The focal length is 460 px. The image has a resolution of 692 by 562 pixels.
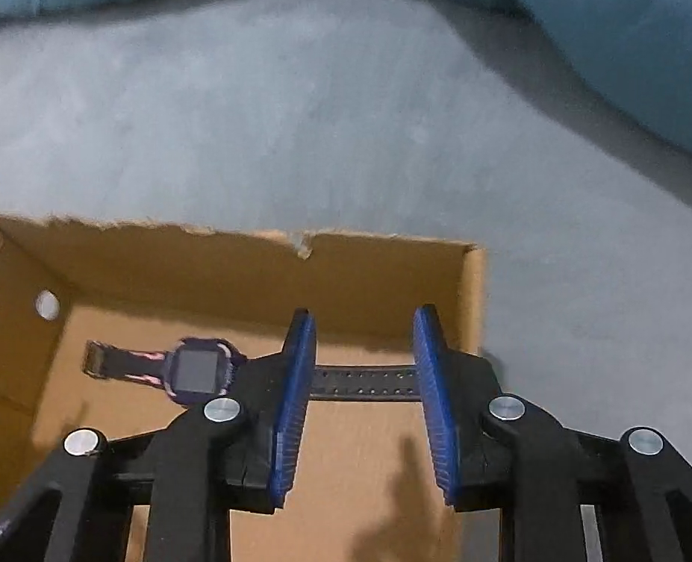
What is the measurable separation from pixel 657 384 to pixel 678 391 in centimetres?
1.5

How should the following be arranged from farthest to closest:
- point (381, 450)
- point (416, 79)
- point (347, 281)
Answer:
point (416, 79) > point (381, 450) > point (347, 281)

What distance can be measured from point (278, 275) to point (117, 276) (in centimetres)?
12.0

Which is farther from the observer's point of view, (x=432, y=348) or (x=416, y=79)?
(x=416, y=79)

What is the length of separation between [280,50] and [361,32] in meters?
0.080

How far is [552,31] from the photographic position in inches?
9.86

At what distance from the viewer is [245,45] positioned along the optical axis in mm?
412

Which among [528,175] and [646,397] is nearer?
[646,397]

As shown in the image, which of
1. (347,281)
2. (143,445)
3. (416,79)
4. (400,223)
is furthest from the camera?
(416,79)

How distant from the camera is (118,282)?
267 mm

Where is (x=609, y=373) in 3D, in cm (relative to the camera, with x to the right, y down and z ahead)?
(14.4, 5.6, 22.2)

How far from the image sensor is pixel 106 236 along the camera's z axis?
20.7cm

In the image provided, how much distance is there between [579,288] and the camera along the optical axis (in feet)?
0.805

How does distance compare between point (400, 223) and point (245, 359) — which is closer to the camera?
point (245, 359)

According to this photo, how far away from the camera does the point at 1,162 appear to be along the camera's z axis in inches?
16.40

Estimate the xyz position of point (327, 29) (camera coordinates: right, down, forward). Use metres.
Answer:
(-0.020, -0.241, 0.397)

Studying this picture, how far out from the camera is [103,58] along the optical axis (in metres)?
0.467

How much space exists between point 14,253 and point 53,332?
0.232 feet

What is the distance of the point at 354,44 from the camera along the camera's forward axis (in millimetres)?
380

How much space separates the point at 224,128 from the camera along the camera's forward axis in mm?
362

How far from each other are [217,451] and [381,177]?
0.856ft

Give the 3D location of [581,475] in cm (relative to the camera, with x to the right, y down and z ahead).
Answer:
(3.9, 3.5, 6.6)

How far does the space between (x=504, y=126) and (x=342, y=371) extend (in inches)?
8.13
